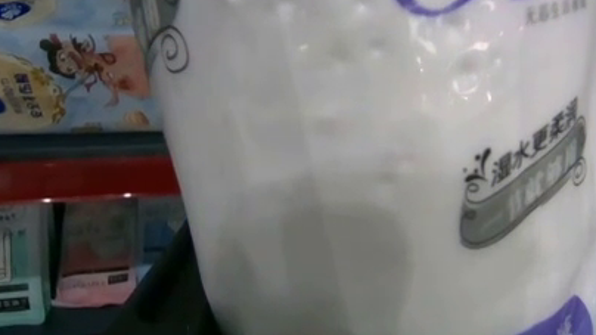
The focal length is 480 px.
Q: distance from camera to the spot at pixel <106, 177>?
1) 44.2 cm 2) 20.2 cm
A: 1) 44.2 cm
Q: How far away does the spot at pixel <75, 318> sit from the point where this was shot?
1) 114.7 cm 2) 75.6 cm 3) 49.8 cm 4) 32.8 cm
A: 2) 75.6 cm
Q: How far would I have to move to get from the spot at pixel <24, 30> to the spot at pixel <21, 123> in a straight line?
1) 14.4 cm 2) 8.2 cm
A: 2) 8.2 cm
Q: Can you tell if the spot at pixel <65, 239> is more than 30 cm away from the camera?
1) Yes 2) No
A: 1) Yes
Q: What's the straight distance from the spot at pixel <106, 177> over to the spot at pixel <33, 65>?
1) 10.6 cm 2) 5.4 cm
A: 1) 10.6 cm
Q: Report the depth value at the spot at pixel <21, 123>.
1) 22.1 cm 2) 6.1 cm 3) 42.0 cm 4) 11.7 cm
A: 3) 42.0 cm
